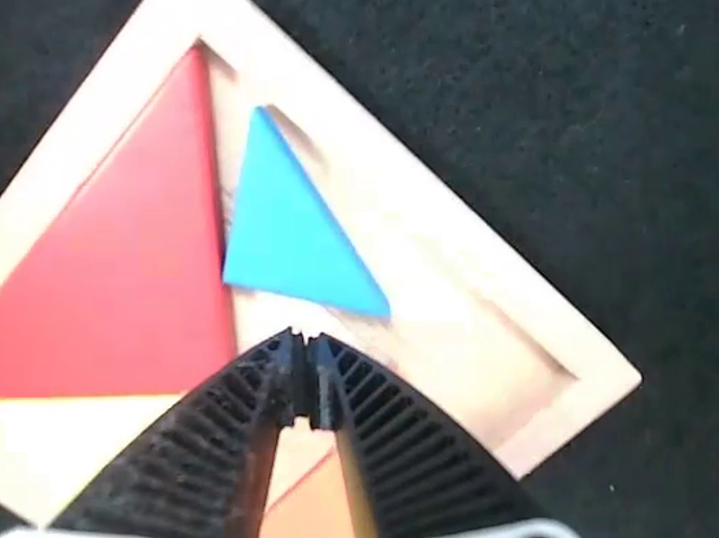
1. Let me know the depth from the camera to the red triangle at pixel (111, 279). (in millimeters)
~133 millimeters
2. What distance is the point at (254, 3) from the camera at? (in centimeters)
~11.6 centimeters
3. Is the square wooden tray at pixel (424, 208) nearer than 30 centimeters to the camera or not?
yep
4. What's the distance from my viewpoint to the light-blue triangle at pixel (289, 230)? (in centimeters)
~13.1 centimeters
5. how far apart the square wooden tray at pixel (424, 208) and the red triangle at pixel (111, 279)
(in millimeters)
~69 millimeters
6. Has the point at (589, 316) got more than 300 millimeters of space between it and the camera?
nope
